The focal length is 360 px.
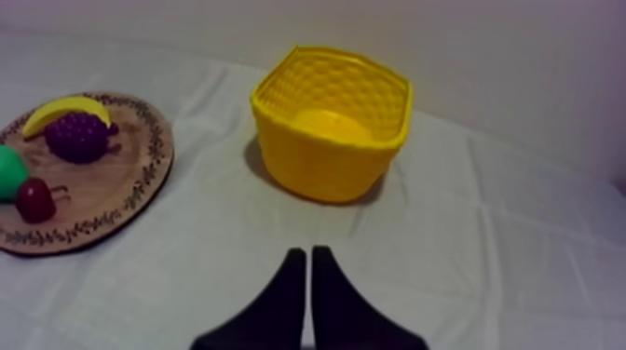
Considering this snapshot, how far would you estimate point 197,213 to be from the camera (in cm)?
38.4

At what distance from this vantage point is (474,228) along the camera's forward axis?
0.455 meters

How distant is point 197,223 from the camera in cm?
37.5

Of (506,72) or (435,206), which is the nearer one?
(435,206)

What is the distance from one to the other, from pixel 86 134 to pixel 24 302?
213 millimetres

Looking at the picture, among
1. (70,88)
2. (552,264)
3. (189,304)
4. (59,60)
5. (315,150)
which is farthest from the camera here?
(59,60)

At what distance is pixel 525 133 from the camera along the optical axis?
63.3cm

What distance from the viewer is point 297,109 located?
1.806 feet

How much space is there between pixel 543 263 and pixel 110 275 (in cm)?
53.5

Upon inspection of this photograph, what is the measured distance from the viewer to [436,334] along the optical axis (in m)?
0.333

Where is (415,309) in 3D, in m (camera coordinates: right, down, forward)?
(0.096, 0.139, 0.352)

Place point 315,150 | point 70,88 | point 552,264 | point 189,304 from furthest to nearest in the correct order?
1. point 70,88
2. point 552,264
3. point 315,150
4. point 189,304

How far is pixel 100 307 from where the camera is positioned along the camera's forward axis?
277 mm

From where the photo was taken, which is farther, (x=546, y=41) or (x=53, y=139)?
(x=546, y=41)

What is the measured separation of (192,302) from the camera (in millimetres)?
309

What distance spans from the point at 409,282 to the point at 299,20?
45.8 centimetres

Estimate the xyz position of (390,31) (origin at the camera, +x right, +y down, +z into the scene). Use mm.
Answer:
(115, -246, 572)

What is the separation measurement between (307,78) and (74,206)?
0.372 meters

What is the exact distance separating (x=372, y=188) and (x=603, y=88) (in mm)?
535

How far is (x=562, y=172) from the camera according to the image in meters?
0.614

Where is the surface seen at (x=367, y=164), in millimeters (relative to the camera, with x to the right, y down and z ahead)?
(47, -13, 378)

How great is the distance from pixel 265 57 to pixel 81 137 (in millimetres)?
366

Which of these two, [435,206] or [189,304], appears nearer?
[189,304]
